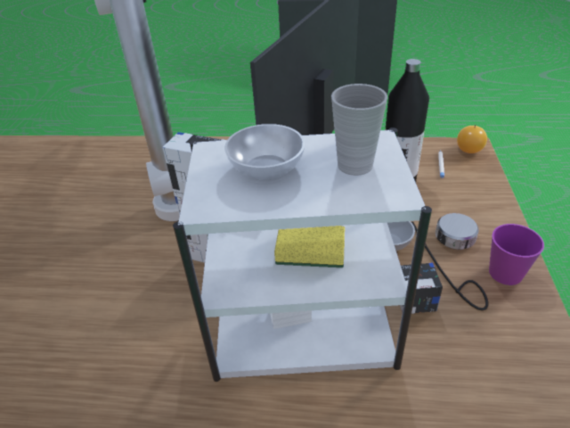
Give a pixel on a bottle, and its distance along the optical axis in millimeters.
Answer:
[409, 113], 1029 millimeters

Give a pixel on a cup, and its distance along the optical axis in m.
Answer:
(357, 126), 0.590 m

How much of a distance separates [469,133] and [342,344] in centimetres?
70.8

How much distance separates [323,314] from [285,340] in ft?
0.289

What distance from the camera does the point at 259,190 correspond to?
2.073ft

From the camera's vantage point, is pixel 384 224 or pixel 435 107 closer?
pixel 384 224

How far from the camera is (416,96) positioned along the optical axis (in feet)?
3.325

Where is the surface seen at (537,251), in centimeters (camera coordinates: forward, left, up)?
(90.2, -47.4, -6.9)

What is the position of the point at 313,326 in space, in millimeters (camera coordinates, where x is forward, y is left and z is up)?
(859, -50, -201)

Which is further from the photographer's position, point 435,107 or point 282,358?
point 435,107

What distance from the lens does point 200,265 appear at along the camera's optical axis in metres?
1.013

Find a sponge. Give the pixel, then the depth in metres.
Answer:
(311, 246), 0.742 metres

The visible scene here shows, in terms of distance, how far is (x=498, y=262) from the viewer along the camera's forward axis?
909 mm

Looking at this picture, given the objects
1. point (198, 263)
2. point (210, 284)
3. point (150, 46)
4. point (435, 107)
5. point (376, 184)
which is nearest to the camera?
point (376, 184)

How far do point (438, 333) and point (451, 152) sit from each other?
60.2 centimetres

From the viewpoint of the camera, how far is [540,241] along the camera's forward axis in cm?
89.9

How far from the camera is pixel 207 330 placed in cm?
71.8

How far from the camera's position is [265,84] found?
83.4 centimetres

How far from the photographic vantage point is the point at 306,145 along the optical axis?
0.709 metres

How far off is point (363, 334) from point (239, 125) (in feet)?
6.608
